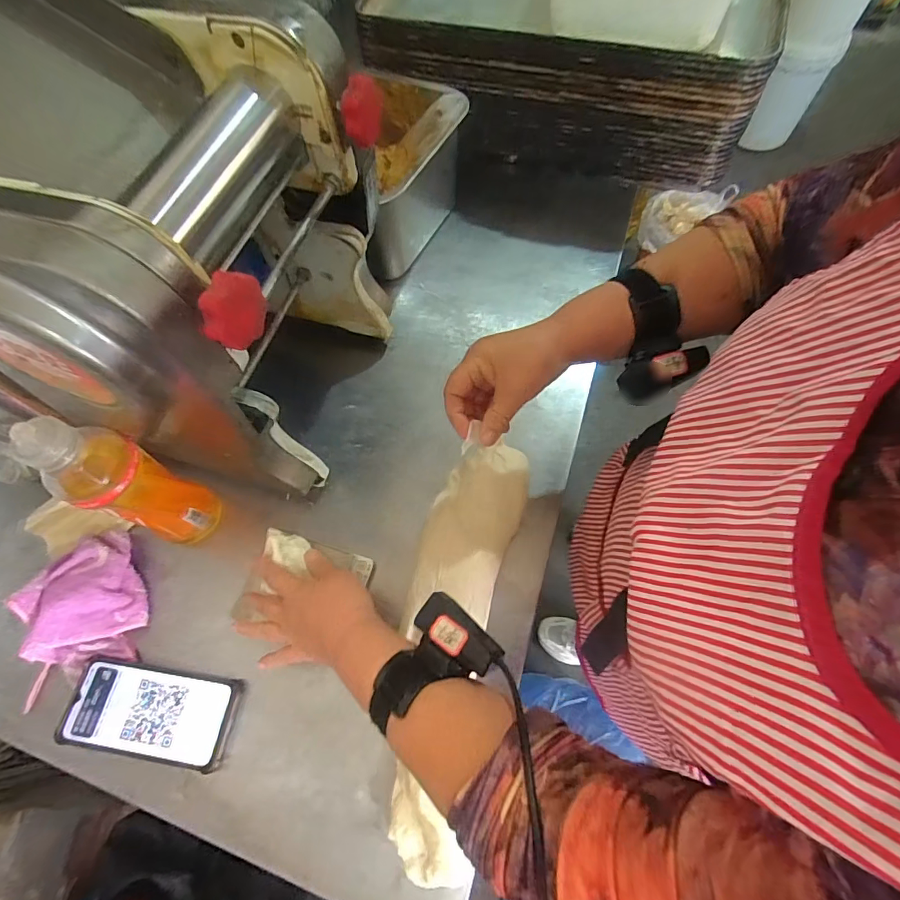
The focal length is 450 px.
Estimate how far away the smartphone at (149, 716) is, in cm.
45.3
